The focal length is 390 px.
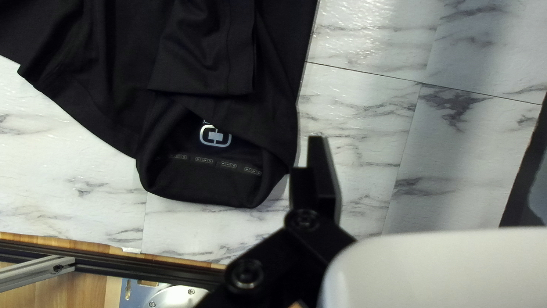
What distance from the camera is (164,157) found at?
0.455 meters

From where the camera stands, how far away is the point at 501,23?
44.6 centimetres

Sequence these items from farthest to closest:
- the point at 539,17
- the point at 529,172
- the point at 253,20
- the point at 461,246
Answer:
1. the point at 529,172
2. the point at 539,17
3. the point at 253,20
4. the point at 461,246

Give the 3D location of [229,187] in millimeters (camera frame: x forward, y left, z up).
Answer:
(475, 54, -41)

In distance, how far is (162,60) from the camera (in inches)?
17.25

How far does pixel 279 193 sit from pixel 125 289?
0.245 m

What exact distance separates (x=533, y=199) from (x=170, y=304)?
443 millimetres

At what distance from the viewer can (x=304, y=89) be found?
459 millimetres

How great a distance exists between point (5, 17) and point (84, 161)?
17.8 centimetres

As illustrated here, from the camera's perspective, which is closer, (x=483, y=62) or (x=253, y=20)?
(x=253, y=20)

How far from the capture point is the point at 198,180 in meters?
0.471

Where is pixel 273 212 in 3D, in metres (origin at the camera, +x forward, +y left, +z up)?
(0.503, -0.001, -0.076)

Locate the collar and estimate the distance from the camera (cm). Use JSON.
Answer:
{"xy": [216, 184], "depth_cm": 47.4}

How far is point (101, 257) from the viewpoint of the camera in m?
0.507

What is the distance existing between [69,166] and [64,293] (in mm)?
182

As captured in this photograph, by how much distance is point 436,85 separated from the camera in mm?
465

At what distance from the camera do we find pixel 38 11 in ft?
1.376

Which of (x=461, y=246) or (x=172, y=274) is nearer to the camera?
(x=461, y=246)
